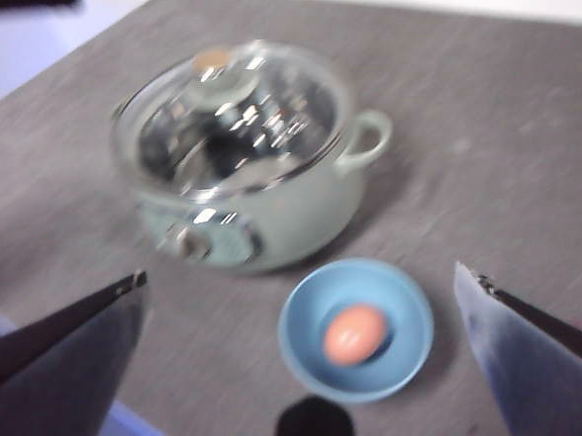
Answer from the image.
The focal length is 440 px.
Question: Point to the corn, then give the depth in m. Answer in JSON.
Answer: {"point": null, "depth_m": null}

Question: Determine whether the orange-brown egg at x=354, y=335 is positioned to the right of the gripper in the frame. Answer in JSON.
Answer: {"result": true}

